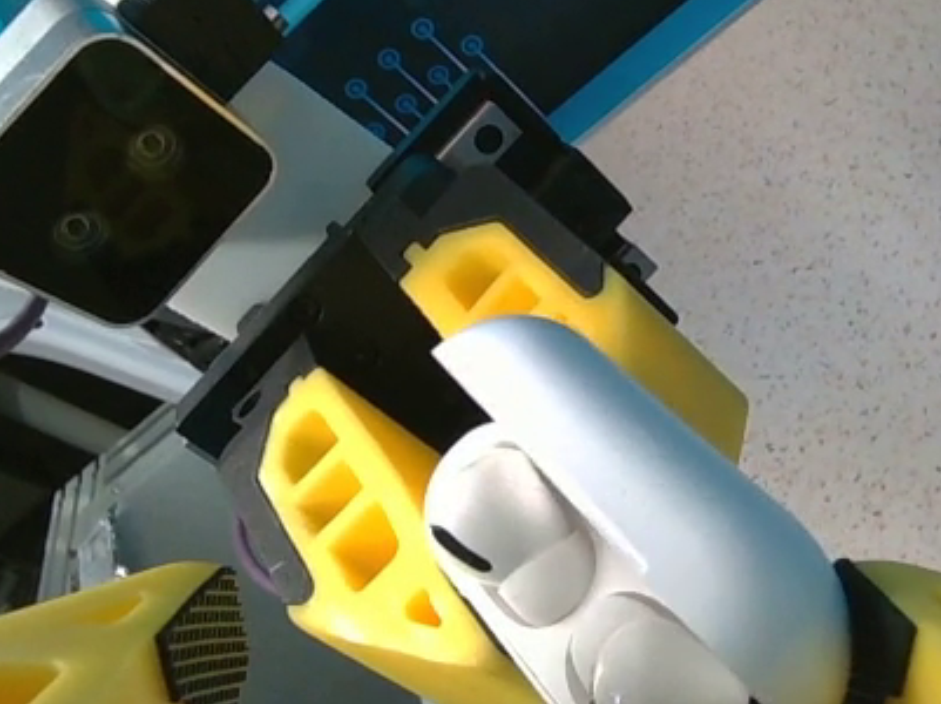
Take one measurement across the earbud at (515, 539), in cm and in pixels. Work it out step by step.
Real span ≈ 2.1 cm
Edges: (458, 472), (573, 608)
Span in the image = √((573 − 458)² + (608 − 472)²) = 178 px
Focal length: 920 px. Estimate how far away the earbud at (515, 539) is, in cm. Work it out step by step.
Depth = focal length × real span ÷ span in the image = 920 × 2.1 ÷ 178 = 10.9 cm
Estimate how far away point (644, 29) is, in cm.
76.2
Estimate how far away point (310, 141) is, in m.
0.19
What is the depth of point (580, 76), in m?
0.78
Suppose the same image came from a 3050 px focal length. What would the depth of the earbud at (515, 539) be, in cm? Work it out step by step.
Depth = focal length × real span ÷ span in the image = 3050 × 2.1 ÷ 178 = 36.0 cm
